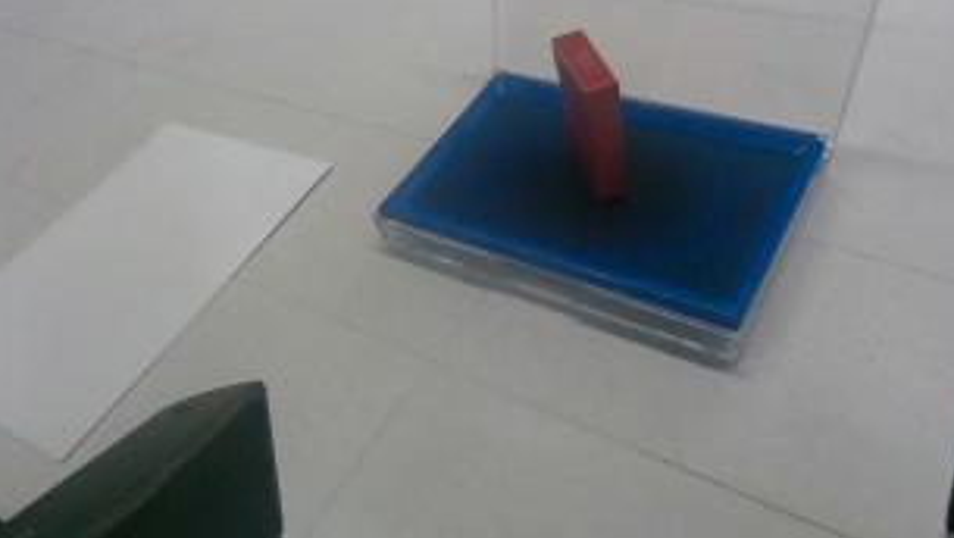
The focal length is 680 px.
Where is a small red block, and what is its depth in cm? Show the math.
Location: (589, 86)
Edges: (579, 31), (609, 197)
Size in the image = √((609 - 579)² + (197 - 31)²) = 169 px
Real size ≈ 5.0 cm
Depth = focal length · real size / size in the image = 680 · 5.0 / 169 = 20.1 cm
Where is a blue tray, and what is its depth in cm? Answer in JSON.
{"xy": [677, 245], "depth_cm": 21.1}
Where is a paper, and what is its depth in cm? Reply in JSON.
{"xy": [45, 345], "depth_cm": 25.5}
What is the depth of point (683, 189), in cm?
22.4
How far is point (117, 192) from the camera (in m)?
0.301
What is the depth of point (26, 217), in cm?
30.3
